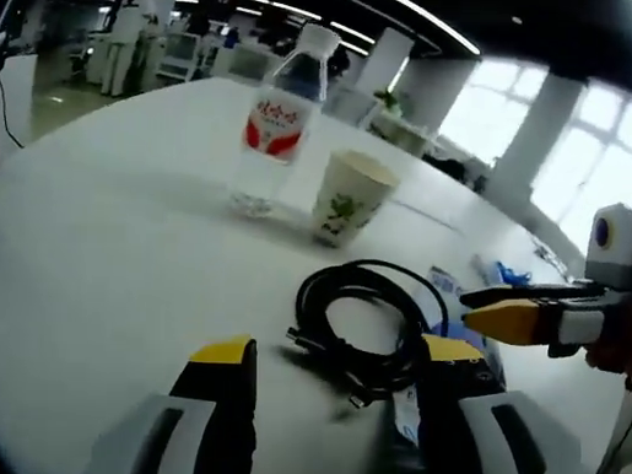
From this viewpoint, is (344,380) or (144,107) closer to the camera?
(344,380)

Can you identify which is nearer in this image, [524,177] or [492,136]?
[524,177]

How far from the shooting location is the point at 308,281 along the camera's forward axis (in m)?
0.20

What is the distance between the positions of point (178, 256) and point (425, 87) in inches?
228.20

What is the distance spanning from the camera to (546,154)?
72.87 inches

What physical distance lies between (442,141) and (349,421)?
4.13 m

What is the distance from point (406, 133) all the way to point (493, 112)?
136.8 cm

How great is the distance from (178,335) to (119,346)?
3.7 cm

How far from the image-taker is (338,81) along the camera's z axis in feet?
5.55

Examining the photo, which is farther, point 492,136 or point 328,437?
point 492,136

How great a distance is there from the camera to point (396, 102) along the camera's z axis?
10.396ft

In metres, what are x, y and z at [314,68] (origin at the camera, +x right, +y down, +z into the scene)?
(-0.002, -0.131, 0.172)

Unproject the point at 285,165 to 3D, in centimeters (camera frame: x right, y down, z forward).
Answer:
(-2.6, -5.9, 21.0)

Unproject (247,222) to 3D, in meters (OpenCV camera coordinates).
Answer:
(-0.062, -0.012, 0.229)

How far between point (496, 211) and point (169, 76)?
3064 millimetres

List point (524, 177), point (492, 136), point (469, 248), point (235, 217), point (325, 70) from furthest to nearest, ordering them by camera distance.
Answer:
point (492, 136) > point (524, 177) > point (469, 248) > point (235, 217) > point (325, 70)

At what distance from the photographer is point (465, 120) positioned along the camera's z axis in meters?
3.24

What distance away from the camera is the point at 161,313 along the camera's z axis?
0.13m

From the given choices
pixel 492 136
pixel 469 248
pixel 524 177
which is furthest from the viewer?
pixel 492 136

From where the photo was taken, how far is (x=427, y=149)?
9.374 feet

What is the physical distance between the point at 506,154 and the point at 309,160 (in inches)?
124.80

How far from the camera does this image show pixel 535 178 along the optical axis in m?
1.98

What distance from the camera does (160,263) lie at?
0.508ft
